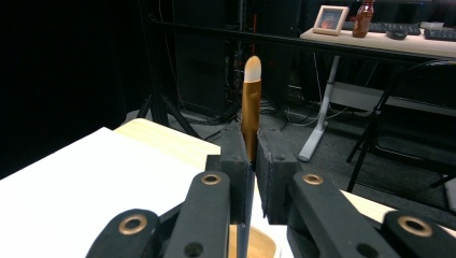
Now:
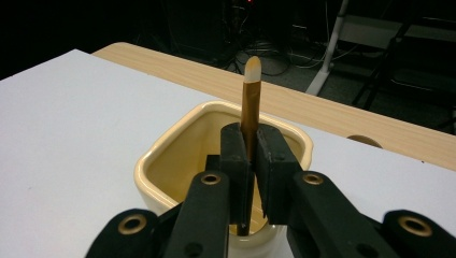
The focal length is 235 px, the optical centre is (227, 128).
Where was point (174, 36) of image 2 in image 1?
[181, 95]
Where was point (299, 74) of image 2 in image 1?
[296, 131]
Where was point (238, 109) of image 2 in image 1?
hidden
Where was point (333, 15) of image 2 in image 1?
[324, 81]
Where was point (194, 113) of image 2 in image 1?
hidden
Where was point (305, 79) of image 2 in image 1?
[302, 136]
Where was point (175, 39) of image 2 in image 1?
[182, 98]
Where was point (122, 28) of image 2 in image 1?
[135, 88]
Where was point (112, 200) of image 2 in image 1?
out of view
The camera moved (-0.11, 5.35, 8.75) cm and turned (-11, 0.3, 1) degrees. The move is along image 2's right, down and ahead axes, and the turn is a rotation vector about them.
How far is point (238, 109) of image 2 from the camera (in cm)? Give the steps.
Match in image 1: hidden, so can't triangulate
Estimated depth ≈ 15.7 cm
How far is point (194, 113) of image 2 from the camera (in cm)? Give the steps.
Match in image 1: hidden, so can't triangulate
Estimated depth ≈ 15.5 cm
